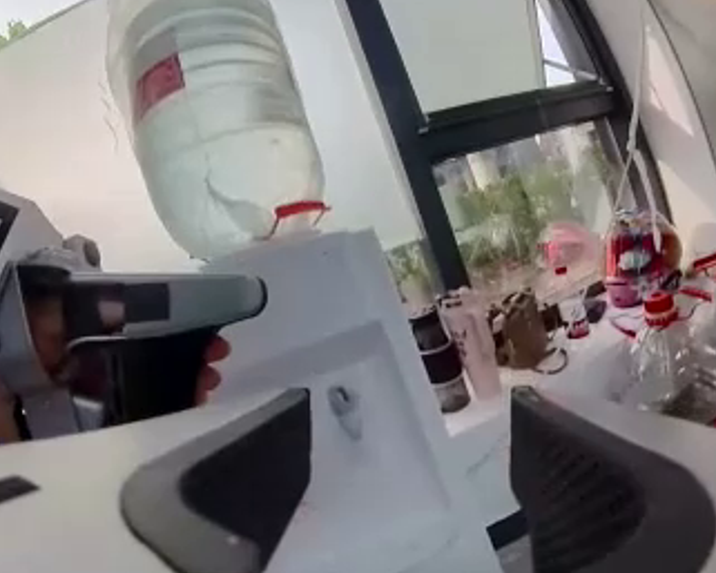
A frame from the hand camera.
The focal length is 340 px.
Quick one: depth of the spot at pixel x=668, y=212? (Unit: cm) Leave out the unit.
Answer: 94.3
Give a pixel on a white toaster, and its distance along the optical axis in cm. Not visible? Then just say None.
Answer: None
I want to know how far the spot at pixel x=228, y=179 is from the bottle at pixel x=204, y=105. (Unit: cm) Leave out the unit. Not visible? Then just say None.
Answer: 9.6
